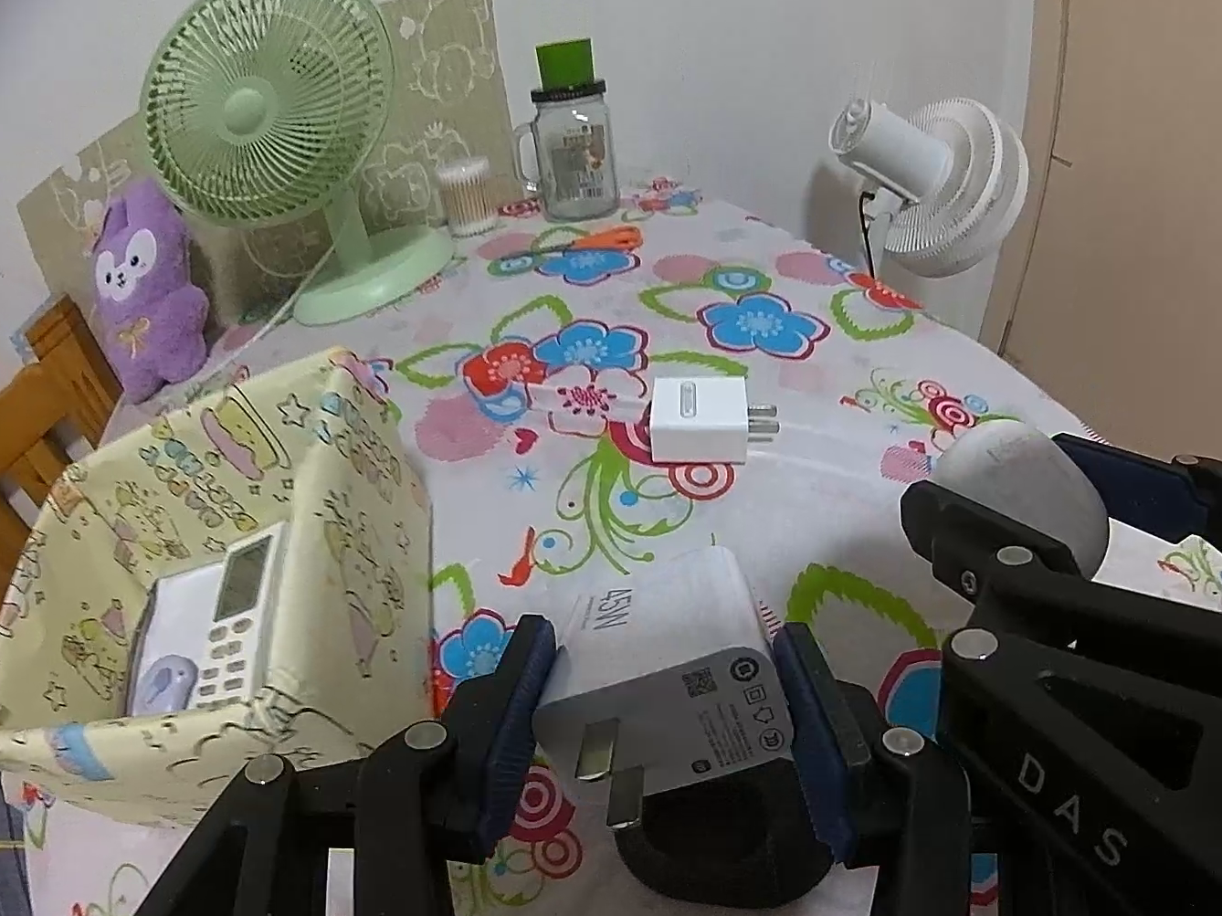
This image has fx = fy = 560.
**With fake shallow focus locked on the nearest part of the scene, which of the white phone handset or the white fan located at (936, 183) would look softer?**
the white fan

**Horizontally in the camera view, the space between the white fan located at (936, 183) and the green desk fan located at (278, 122) lies on which side of the green desk fan located at (278, 122), left or right?**
right

**To centre the white phone handset, which direction would be counterproductive to pan, right or left?**
right

